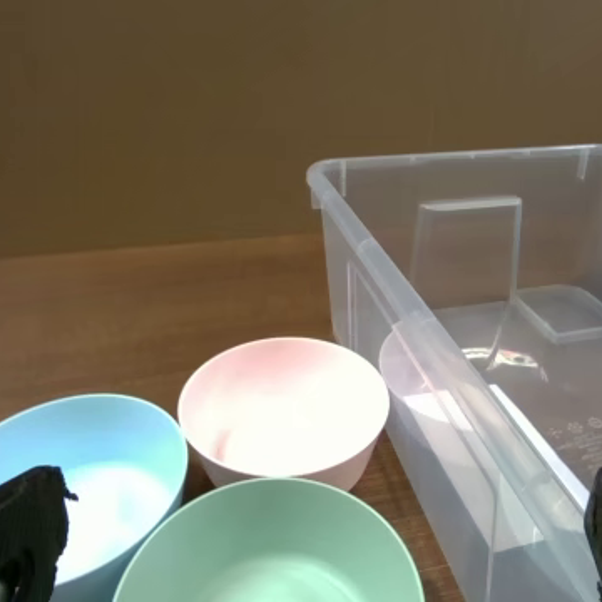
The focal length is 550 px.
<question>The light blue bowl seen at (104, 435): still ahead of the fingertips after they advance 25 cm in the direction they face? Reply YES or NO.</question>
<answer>NO</answer>
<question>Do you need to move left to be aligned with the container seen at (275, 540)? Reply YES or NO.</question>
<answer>YES</answer>
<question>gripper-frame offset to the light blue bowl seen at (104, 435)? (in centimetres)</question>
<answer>Move the gripper 13 cm left, 13 cm down and 18 cm forward.</answer>
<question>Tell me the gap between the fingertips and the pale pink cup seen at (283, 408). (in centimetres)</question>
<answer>Close to 27 cm.</answer>
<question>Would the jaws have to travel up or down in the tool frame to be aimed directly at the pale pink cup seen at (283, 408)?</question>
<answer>In the gripper's own frame, the vertical direction toward the pale pink cup seen at (283, 408) is down.</answer>
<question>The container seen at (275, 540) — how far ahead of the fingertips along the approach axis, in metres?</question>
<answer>The container seen at (275, 540) is 0.11 m ahead.</answer>
